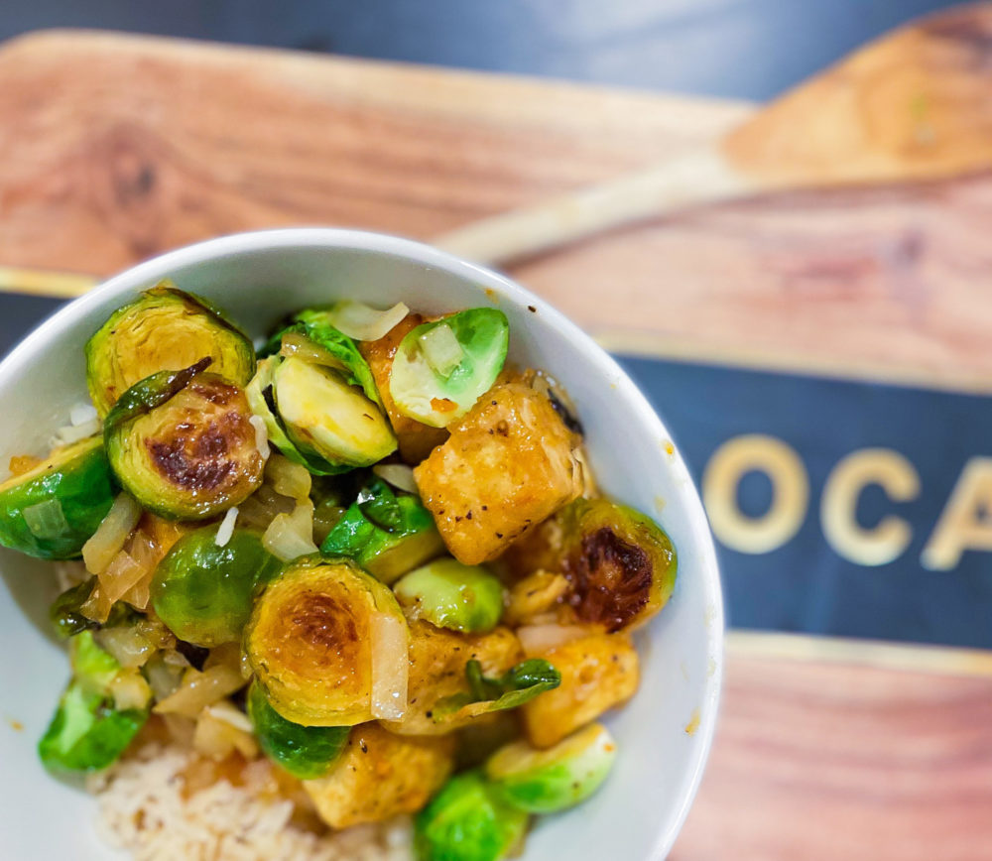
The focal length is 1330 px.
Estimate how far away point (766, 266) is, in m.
0.380
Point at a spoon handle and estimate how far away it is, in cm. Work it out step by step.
Pixel: (599, 206)
Opposite edges: (438, 245), (754, 180)
Size in pixels = sqrt((754 - 438)^2 + (245 - 180)^2) = 323 px
Actual size: about 9.0 cm
Distance = focal length * actual size / size in pixels = 1330 * 9.0 / 323 = 37.1 cm
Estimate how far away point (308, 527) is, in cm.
25.5
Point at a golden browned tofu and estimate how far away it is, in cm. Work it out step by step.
Pixel: (499, 472)
Opposite edges: (447, 548), (549, 401)
Size in pixels = sqrt((549 - 447)^2 + (548 - 401)^2) = 179 px
Actual size: about 3.4 cm
Distance = focal length * actual size / size in pixels = 1330 * 3.4 / 179 = 25.3 cm
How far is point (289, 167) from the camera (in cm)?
36.5
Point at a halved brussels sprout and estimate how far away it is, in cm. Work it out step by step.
Pixel: (164, 342)
Opposite edges: (86, 358), (243, 332)
Size in pixels = sqrt((243 - 86)^2 + (358 - 332)^2) = 159 px
Actual size: about 3.0 cm
Distance = focal length * actual size / size in pixels = 1330 * 3.0 / 159 = 25.1 cm
